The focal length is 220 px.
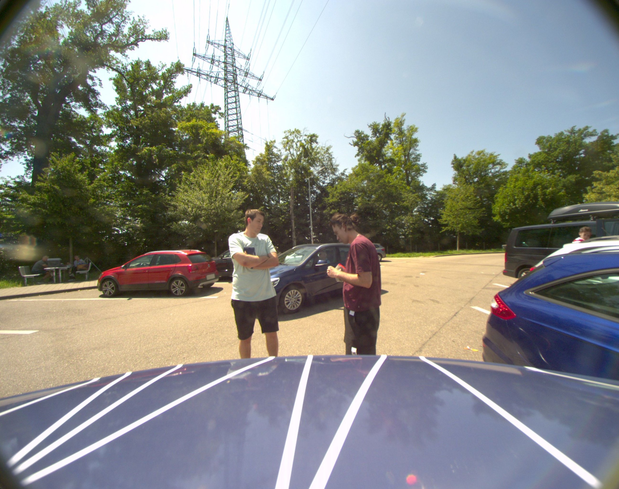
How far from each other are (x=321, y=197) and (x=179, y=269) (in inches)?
935

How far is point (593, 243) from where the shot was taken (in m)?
4.68

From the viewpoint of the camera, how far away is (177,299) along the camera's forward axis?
6.74 m

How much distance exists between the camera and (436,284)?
833 centimetres

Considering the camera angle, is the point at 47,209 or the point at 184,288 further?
the point at 47,209

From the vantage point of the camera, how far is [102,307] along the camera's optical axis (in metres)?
6.52

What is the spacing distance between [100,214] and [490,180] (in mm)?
49961

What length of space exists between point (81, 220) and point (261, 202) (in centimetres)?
1517

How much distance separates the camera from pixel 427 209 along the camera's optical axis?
35.2 meters

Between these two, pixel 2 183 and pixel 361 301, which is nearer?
pixel 361 301

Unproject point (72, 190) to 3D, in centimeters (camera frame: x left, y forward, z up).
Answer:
(1295, 1180, 306)

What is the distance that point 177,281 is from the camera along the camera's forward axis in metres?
6.77

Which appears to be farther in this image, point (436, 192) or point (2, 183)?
point (436, 192)

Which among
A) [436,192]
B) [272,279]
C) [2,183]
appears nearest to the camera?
[272,279]

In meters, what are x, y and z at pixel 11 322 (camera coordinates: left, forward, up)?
(7.30, 5.30, -1.84)

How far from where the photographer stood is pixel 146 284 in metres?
6.90

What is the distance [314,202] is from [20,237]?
26.9 metres

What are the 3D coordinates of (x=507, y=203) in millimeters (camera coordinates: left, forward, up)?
(-22758, 25104, 5033)

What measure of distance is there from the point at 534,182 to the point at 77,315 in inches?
1459

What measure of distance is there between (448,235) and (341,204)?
18.6 m

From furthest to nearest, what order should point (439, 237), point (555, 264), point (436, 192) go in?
1. point (436, 192)
2. point (439, 237)
3. point (555, 264)

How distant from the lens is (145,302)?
6961 mm

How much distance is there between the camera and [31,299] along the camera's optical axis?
7558mm
